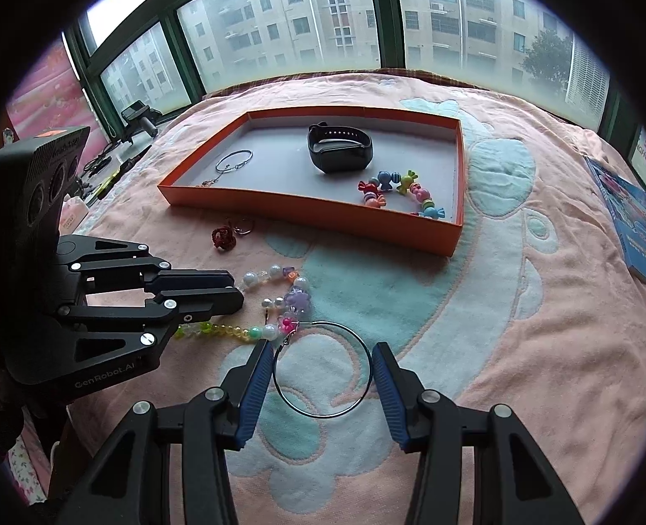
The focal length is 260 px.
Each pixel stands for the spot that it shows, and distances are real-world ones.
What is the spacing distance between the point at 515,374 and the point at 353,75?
1.971 ft

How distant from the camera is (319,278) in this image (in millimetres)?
162

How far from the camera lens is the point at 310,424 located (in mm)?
108

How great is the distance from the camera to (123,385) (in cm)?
12.5

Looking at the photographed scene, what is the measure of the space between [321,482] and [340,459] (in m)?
0.015

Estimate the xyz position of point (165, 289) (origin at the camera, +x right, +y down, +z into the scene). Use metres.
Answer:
(-0.097, 0.015, 0.135)

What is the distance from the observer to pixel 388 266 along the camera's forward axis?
0.160 metres

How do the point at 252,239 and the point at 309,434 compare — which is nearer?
the point at 309,434

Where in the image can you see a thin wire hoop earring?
(322,370)

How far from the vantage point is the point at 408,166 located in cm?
22.3

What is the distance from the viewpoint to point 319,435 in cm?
10.4

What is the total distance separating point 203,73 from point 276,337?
862 mm

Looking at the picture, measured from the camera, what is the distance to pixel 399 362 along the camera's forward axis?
122 millimetres

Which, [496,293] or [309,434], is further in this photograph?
[496,293]

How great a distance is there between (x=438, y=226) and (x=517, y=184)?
150 mm

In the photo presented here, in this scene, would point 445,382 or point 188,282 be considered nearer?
point 445,382

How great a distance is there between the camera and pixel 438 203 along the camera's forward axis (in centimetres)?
18.7

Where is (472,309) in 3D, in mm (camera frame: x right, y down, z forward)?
(89, 27, 132)
